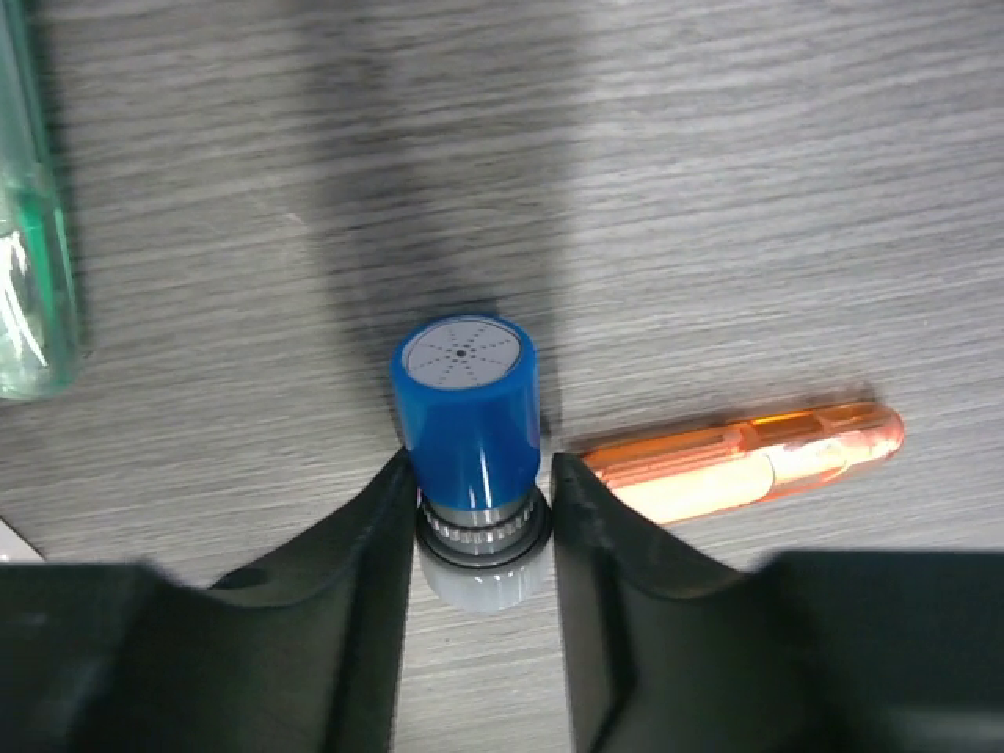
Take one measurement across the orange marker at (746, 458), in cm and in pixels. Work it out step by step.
True span ≈ 2.1 cm
Endpoints: (740, 423), (754, 503)
Apparent span = √((754 − 740)² + (503 − 423)²) = 81 px
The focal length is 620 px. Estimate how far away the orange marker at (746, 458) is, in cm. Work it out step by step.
Depth = focal length × true span / apparent span = 620 × 2.1 / 81 = 16.1 cm
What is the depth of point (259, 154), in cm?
10.1
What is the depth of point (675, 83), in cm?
10.2
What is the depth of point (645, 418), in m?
0.15
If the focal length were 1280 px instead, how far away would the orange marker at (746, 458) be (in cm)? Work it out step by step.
Depth = focal length × true span / apparent span = 1280 × 2.1 / 81 = 33.2 cm
